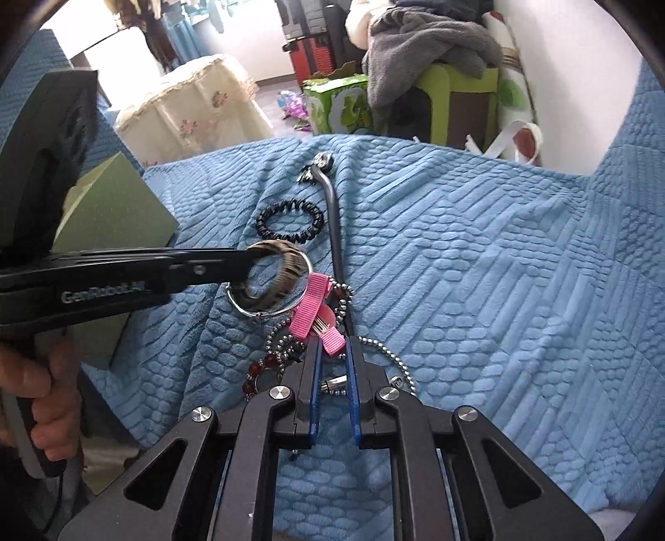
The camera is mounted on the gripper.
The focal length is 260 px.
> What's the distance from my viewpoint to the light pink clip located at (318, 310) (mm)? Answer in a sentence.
From the viewpoint of this photo, the light pink clip located at (318, 310) is 132mm away.
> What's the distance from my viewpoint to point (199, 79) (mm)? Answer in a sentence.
From the viewpoint of this photo, point (199, 79) is 462mm away.
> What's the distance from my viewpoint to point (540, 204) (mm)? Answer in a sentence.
From the viewpoint of this photo, point (540, 204) is 181mm away.
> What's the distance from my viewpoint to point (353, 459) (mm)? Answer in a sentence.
From the viewpoint of this photo, point (353, 459) is 116mm away.
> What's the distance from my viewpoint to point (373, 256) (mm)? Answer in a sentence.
From the viewpoint of this photo, point (373, 256) is 181mm away.
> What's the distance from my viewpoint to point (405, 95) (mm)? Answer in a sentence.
From the viewpoint of this photo, point (405, 95) is 490mm away.
